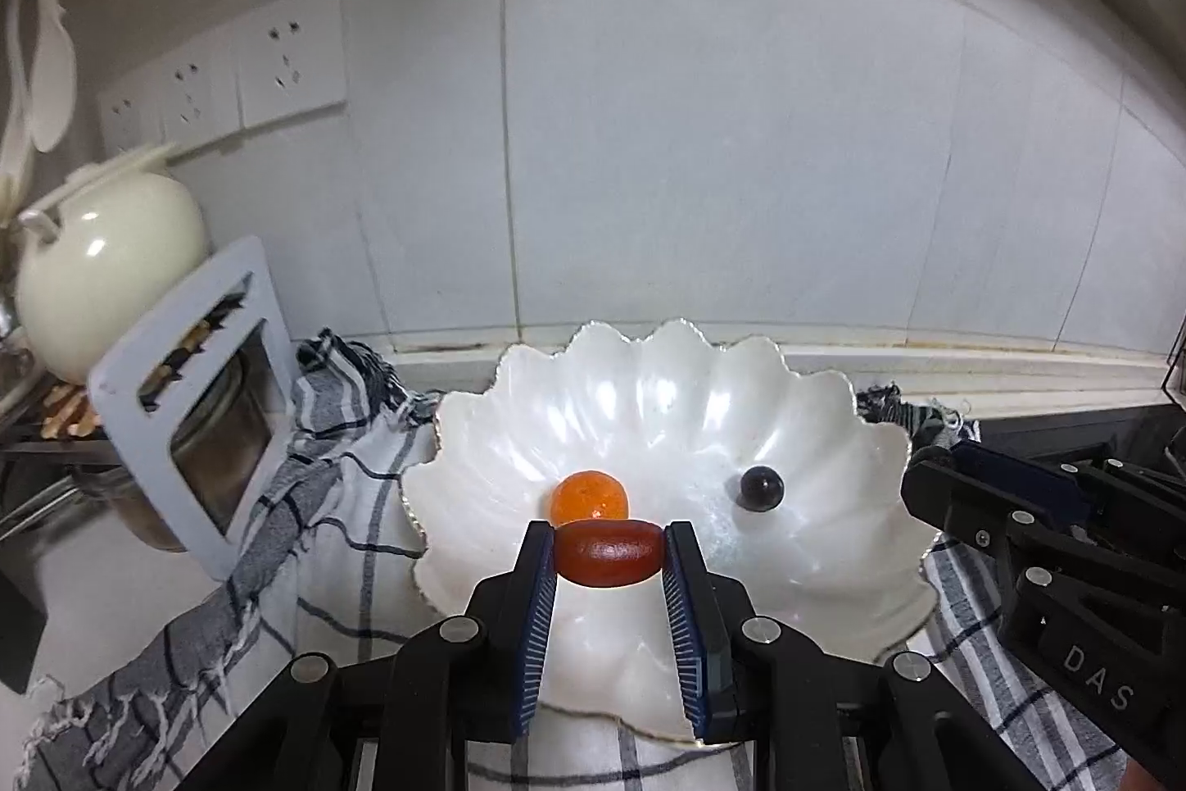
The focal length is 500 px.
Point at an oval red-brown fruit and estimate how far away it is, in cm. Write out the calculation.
Position in the image: (594, 551)
Opposite edges: (608, 520), (608, 587)
Size in pixels = 587 − 520 = 67 px
Actual size ≈ 1.6 cm
Distance from the camera = focal length × actual size ÷ size in pixels = 500 × 1.6 ÷ 67 = 11.9 cm
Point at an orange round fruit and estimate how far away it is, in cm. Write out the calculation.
Position in the image: (584, 495)
Opposite edges: (550, 500), (625, 492)
Size in pixels = √((625 − 550)² + (500 − 492)²) = 75 px
Actual size ≈ 4.1 cm
Distance from the camera = focal length × actual size ÷ size in pixels = 500 × 4.1 ÷ 75 = 27.3 cm
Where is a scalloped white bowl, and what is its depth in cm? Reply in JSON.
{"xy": [676, 414], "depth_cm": 35.6}
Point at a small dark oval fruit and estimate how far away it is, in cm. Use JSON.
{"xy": [762, 484], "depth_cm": 29.5}
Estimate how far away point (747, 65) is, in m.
0.261
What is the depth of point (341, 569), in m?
0.260
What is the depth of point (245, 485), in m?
0.282
